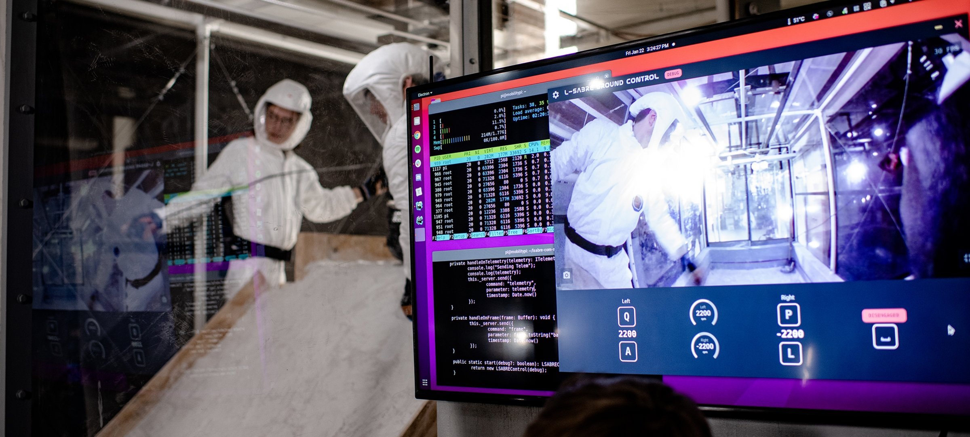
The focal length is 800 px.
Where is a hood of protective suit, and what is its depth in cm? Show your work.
Position in the image: (386, 83)
Edge pixels: (359, 116), (415, 46)
Span in the image = √((415 − 359)² + (116 − 46)²) = 90 px
Physical span ≈ 40.5 cm
Depth = focal length × physical span / span in the image = 800 × 40.5 / 90 = 360.0 cm
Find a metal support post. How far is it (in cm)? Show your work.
Position in the image: (202, 163)
Edge pixels: (196, 332), (205, 20)
Span in the image = √((205 − 196)² + (332 − 20)²) = 312 px
Physical span ≈ 133.6 cm
Depth = focal length × physical span / span in the image = 800 × 133.6 / 312 = 342.6 cm
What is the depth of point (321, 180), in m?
3.52
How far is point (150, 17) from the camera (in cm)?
342.4
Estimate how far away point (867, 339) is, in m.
2.52
